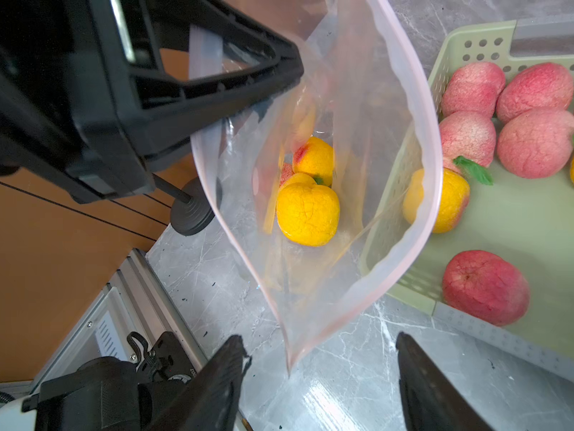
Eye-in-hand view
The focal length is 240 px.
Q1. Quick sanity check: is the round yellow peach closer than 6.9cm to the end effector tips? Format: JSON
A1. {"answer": false}

